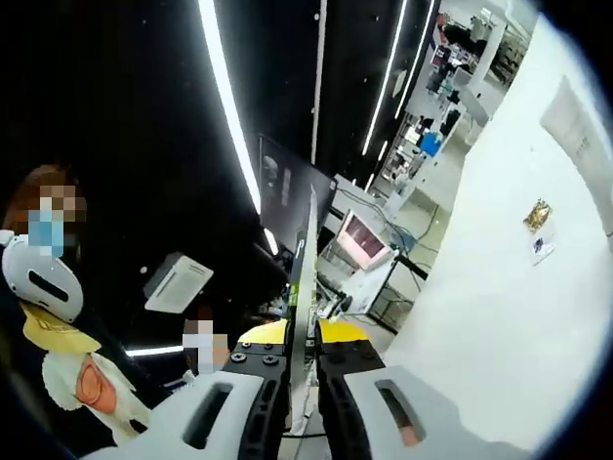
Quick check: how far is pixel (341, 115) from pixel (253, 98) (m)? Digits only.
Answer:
2.26
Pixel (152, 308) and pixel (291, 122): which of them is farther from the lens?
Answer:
pixel (291, 122)
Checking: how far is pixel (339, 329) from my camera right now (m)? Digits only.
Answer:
0.10
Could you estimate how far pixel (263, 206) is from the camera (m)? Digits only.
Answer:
1.05
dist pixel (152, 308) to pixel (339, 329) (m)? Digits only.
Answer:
3.06
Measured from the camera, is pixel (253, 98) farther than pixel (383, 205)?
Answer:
no
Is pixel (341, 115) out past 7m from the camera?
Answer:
no
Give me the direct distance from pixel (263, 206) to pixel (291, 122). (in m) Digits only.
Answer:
2.41
